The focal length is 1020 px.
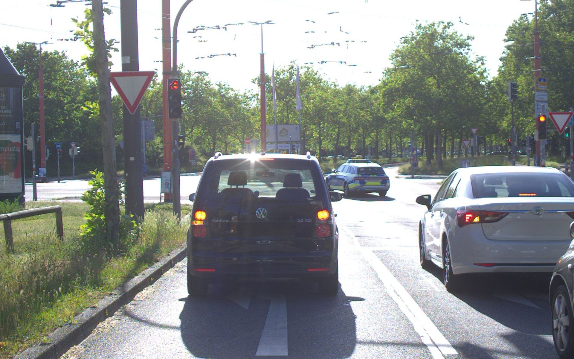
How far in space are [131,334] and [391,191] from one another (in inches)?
1414

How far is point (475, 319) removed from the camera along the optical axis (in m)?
10.0

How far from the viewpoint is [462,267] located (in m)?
11.6

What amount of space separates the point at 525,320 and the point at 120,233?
7.24 metres

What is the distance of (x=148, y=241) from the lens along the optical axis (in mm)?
16614

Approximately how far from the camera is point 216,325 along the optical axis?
31.8 ft

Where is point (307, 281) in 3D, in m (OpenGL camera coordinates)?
(0.25, -1.17, -11.43)

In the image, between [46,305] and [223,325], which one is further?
[223,325]

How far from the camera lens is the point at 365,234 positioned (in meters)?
21.6

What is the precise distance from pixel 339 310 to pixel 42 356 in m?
4.01

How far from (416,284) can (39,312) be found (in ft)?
17.7

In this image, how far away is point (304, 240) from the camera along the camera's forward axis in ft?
36.1

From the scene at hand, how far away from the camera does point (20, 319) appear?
8.63 metres

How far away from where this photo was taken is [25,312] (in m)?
9.06

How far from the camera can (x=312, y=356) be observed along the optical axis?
27.0 feet

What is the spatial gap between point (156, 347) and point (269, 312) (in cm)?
219

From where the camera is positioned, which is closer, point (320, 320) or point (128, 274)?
point (320, 320)

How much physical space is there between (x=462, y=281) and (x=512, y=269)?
82 cm

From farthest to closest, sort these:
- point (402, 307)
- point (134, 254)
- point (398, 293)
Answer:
point (134, 254)
point (398, 293)
point (402, 307)

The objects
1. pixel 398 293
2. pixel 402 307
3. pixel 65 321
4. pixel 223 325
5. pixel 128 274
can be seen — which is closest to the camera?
pixel 65 321

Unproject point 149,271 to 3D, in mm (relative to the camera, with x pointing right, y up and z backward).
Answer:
(-1743, -1215, -13168)

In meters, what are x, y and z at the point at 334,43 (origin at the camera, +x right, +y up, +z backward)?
(1.60, 4.26, -33.26)

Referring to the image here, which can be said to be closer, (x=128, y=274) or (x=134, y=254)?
(x=128, y=274)
